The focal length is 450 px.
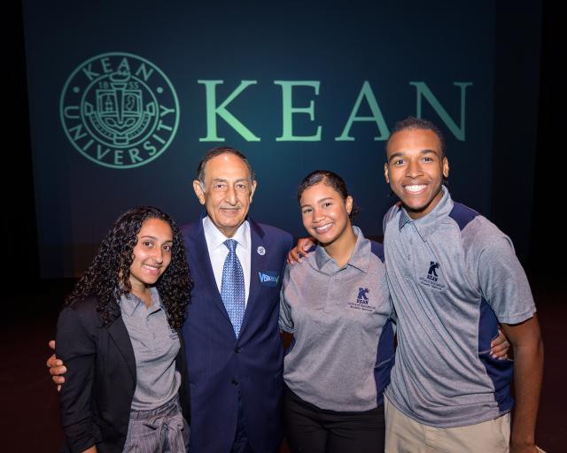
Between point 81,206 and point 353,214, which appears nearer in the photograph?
point 353,214

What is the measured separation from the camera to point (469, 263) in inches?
56.7

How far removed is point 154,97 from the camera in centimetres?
660

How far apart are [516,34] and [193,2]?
17.0 ft

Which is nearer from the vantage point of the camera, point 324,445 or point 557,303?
point 324,445

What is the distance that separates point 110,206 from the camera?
6.78 meters

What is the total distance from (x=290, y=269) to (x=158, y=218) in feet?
2.01

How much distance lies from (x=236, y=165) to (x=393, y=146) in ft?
2.33

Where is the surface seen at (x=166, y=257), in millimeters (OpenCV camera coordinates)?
(-451, 117, 1724)

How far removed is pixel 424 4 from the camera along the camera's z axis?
699 cm

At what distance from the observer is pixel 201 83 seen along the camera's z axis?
668 cm

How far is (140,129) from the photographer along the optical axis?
6.59 meters

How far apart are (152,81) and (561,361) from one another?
20.0 ft

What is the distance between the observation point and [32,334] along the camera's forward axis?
4.77 meters

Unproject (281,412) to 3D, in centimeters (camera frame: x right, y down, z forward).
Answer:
(-1, 81, 194)

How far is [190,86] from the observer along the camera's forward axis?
21.9 feet

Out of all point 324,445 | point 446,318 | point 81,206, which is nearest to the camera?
point 446,318

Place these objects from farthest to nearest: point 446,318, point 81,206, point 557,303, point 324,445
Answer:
point 81,206, point 557,303, point 324,445, point 446,318

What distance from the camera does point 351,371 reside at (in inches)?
68.1

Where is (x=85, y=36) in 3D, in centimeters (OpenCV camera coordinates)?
(-287, -275, 650)

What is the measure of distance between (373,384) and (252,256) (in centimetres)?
72

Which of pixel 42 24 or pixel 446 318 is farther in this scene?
pixel 42 24

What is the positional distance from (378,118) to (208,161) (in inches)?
218
